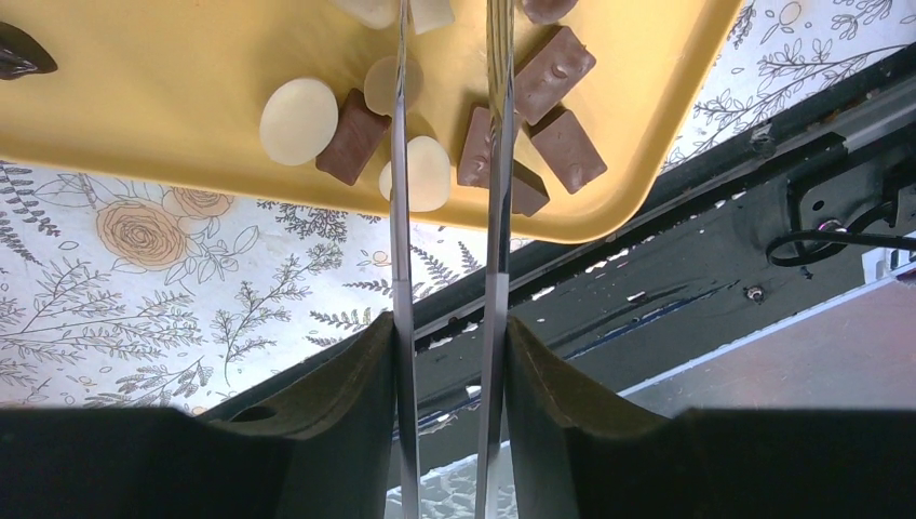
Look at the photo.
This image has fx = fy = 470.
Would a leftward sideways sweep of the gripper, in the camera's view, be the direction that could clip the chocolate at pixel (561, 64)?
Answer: no
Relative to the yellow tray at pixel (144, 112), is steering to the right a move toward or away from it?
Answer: away from
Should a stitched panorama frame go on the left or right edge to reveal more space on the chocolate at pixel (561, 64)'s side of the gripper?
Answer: right
